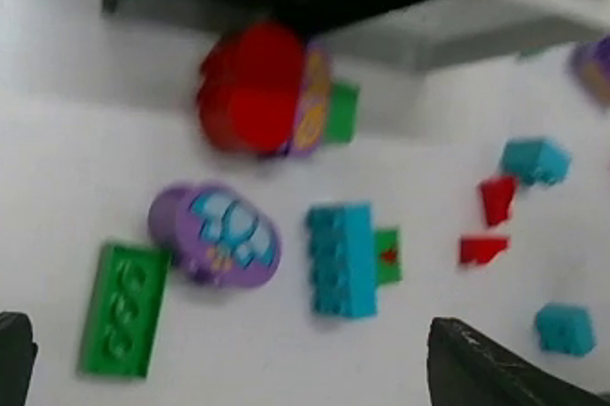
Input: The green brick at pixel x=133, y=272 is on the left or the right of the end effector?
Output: The answer is left.
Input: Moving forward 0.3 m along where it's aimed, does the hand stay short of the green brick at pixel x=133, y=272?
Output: No.
